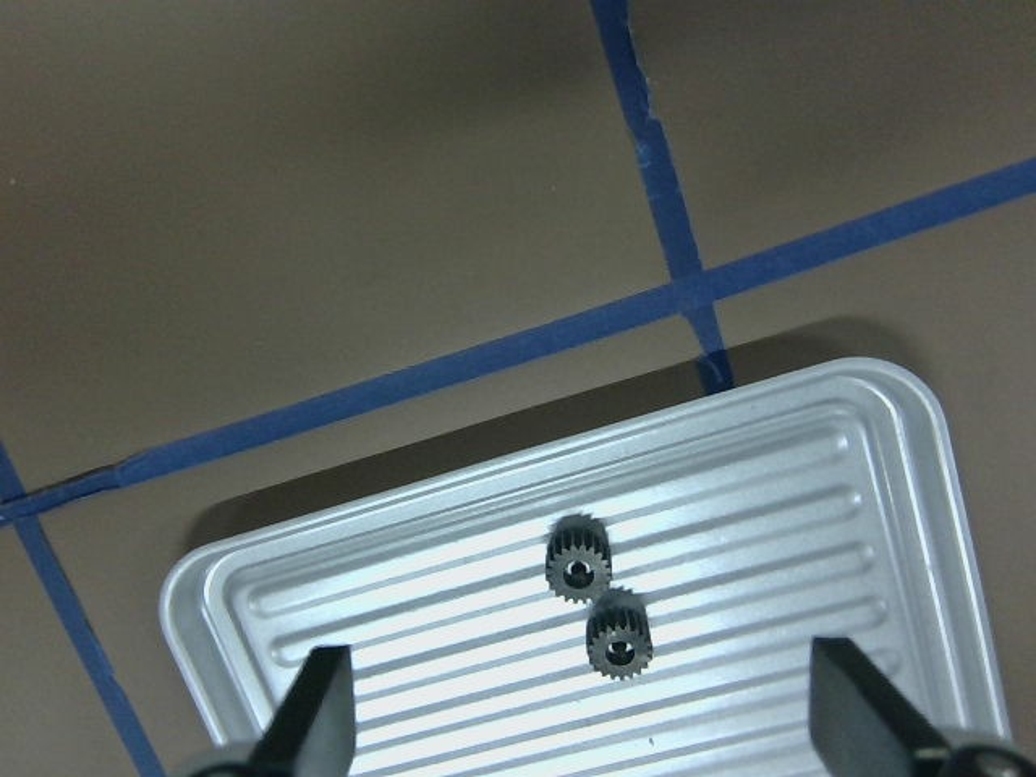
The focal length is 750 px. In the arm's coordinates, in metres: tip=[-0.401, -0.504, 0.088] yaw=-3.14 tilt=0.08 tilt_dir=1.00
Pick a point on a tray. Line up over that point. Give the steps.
Tray: at (908, 421)
Going straight down, the gripper lands at: (569, 516)
Error right in the picture: about 0.104 m
Error up in the picture: about 0.032 m
Picture right, in the arm's axes = (cos(yaw), sin(yaw)) = (cos(-3.14), sin(-3.14)) = (-1.000, -0.002)
Picture up, in the arm's axes = (-sin(yaw), cos(yaw)) = (0.002, -1.000)
Move = error right * picture right + error up * picture up = 0.104 * (-1.000, -0.002) + 0.032 * (0.002, -1.000) = (-0.104, -0.032) m
Target = tip + move = (-0.401, -0.504) + (-0.104, -0.032) = (-0.505, -0.536) m
Distance to move = sqrt((-0.104)^2 + (-0.032)^2) = 0.109 m
Lined up to begin with (within 0.02 m)? 0.109 >= 0.02, so no
